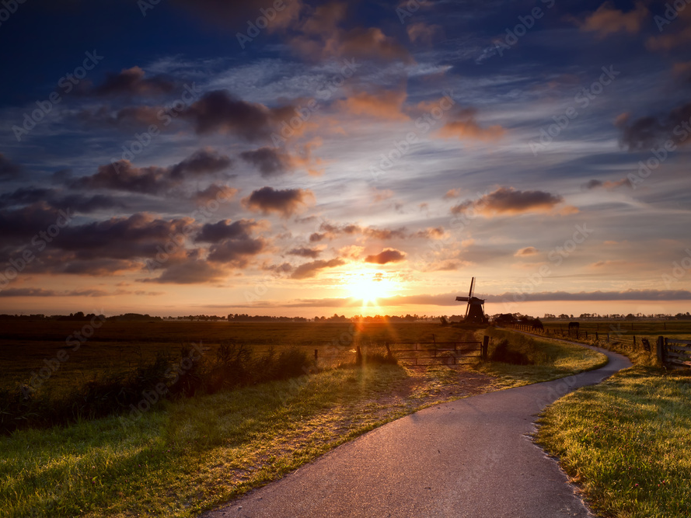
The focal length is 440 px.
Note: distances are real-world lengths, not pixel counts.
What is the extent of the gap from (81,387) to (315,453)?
8.96 meters

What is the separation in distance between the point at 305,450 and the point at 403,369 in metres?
15.1

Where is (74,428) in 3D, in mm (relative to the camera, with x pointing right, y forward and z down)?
(-7209, 11989, 4533)

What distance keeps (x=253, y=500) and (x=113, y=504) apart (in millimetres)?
2170

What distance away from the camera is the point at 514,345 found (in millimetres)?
45602

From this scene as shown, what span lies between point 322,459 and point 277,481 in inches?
52.3

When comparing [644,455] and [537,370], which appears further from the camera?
[537,370]

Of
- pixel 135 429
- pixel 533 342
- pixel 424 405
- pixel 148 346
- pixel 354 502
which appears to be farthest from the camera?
pixel 148 346

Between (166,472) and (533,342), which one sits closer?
(166,472)

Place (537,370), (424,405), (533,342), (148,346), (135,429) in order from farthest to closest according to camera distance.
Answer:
(148,346)
(533,342)
(537,370)
(424,405)
(135,429)

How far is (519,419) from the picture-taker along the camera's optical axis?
11639 millimetres

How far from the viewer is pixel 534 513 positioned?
19.8 ft

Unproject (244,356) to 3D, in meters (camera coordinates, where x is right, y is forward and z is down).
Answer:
(-4.35, 19.21, 4.23)

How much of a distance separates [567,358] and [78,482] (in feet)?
105

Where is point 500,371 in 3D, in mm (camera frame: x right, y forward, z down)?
(8087, 22703, 5918)

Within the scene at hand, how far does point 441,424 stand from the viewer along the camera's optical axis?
1124 cm

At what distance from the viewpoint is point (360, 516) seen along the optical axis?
6.16 metres

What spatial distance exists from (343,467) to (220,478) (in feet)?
7.24

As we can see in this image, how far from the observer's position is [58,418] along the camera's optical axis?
12.7m

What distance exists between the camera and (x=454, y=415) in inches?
482

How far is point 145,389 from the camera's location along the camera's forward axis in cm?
1484

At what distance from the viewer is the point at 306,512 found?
20.7ft

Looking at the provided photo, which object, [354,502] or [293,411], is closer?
[354,502]
